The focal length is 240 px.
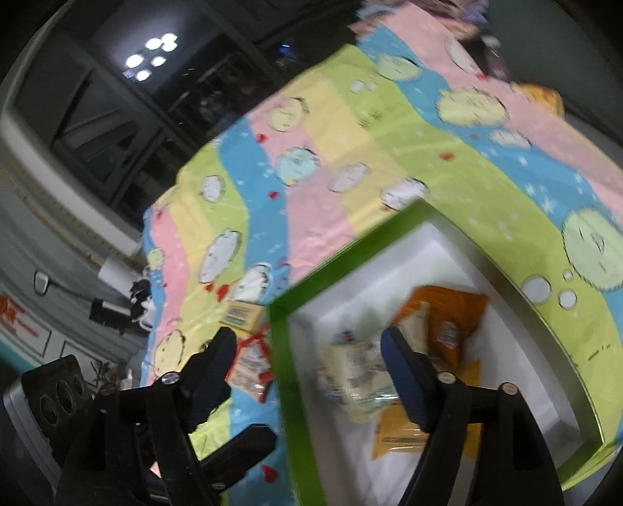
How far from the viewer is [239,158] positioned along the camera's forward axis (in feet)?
1.847

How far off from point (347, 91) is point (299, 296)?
0.472m

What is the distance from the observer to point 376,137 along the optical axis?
44.8 cm

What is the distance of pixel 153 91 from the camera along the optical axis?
0.777 meters

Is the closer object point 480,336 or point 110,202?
point 480,336

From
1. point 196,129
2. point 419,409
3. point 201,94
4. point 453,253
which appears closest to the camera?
point 419,409

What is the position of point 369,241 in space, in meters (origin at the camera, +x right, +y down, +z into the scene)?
(0.059, -0.024, 0.232)

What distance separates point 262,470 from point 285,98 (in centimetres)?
73.2

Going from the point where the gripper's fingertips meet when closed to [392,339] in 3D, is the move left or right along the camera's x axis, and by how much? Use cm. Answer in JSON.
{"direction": "right", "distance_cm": 3.5}

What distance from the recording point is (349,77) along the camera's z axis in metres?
0.419

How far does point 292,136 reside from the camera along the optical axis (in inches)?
20.42

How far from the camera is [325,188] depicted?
17.76 inches

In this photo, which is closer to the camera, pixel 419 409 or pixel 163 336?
pixel 419 409

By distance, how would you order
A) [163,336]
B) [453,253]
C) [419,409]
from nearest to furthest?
1. [419,409]
2. [453,253]
3. [163,336]

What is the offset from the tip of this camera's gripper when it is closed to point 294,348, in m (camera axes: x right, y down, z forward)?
(-0.017, 0.051, 0.117)

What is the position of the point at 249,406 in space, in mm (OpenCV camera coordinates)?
(-82, 189, 276)

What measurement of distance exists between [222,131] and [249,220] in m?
0.848

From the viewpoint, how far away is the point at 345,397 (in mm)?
158

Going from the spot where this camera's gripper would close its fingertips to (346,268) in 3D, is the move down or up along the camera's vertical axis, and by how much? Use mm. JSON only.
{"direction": "up", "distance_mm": 35}

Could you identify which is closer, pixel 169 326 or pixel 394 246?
pixel 394 246

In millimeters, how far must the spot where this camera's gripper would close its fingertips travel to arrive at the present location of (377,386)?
67

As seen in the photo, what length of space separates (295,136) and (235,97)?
2.673 feet

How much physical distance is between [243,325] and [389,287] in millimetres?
217

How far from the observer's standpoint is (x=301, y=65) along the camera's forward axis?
906 millimetres

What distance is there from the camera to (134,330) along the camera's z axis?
3.932 feet

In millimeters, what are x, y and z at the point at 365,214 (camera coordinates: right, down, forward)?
(82, -77, 343)

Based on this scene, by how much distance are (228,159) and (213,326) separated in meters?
0.428
